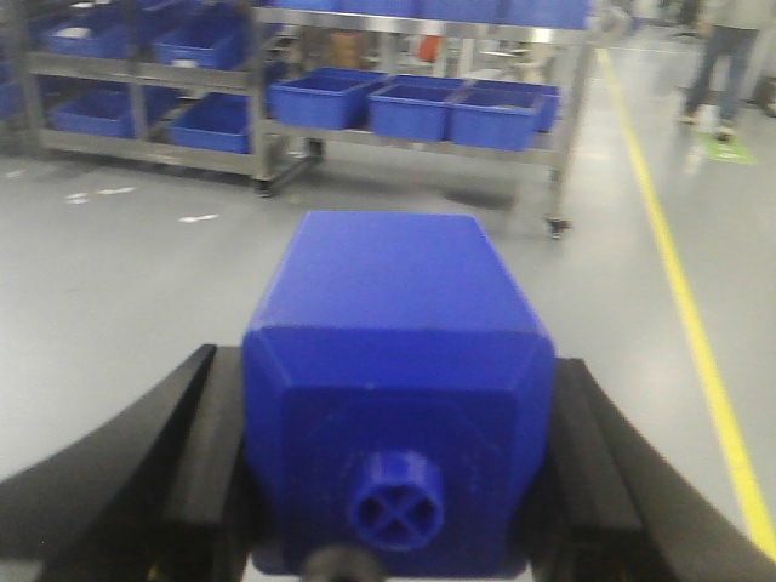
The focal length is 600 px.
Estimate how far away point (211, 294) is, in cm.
205.2
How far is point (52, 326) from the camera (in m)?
1.848
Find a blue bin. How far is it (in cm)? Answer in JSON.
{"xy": [497, 120], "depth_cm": 227.2}
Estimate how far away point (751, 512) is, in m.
1.323
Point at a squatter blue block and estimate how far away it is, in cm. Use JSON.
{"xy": [400, 357], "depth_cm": 8.1}
